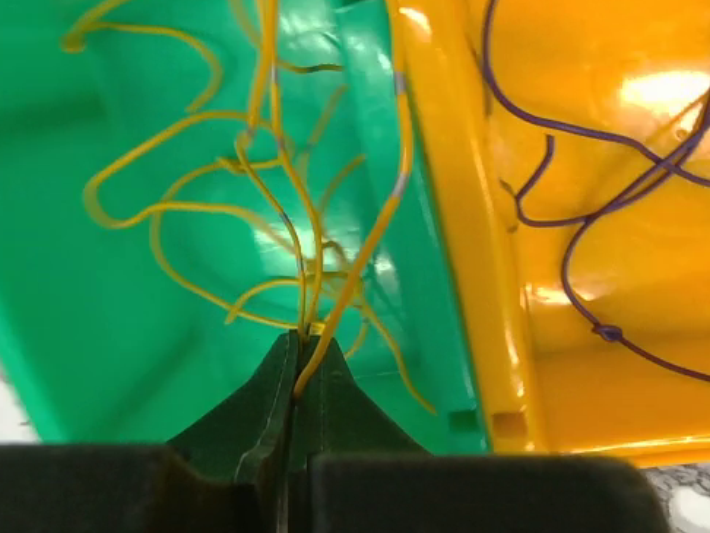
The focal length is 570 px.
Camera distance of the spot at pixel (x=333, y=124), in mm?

179 mm

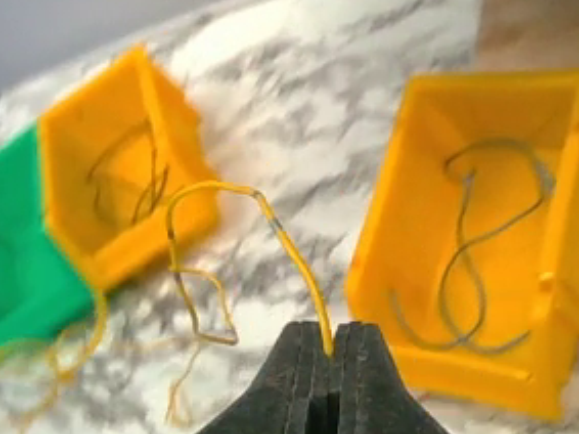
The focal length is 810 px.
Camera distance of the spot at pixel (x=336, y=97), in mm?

656 mm

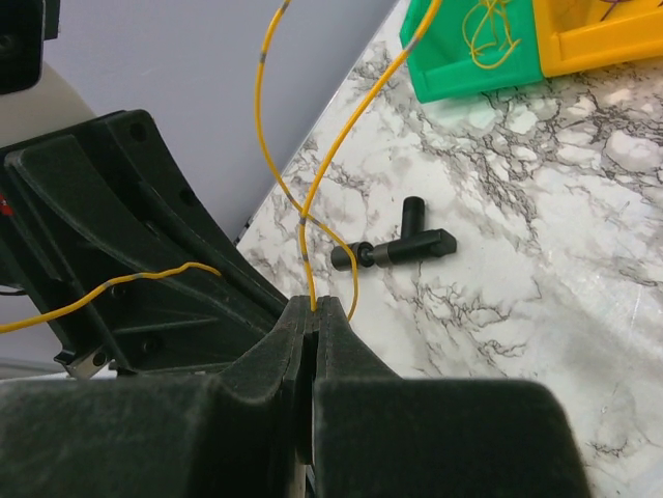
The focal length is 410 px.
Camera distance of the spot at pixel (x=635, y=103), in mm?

286 mm

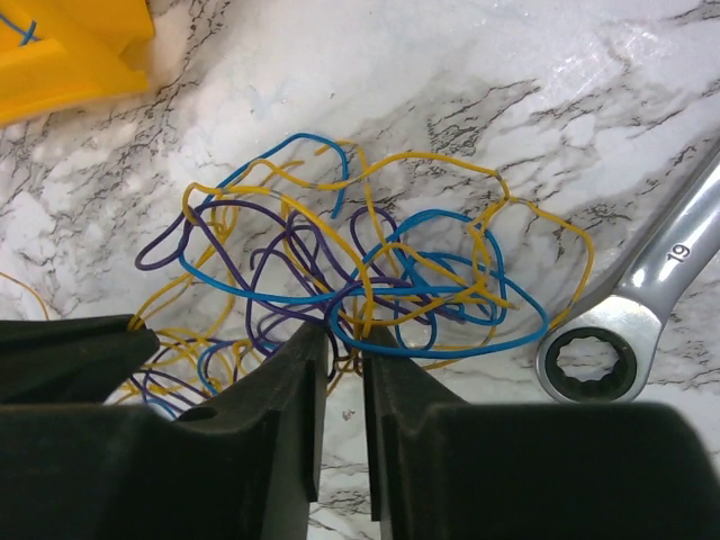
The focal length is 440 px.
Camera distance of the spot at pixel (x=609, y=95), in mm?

140 mm

